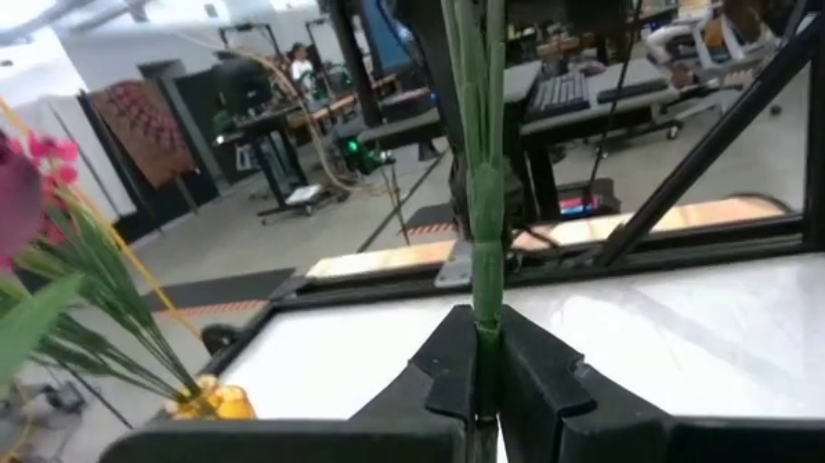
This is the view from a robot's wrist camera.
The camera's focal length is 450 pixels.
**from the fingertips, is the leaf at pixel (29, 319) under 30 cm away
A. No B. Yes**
B

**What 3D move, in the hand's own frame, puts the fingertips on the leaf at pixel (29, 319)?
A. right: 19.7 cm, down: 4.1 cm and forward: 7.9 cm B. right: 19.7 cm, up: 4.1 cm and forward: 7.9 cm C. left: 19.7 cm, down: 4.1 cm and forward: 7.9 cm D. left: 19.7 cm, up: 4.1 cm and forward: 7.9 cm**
C

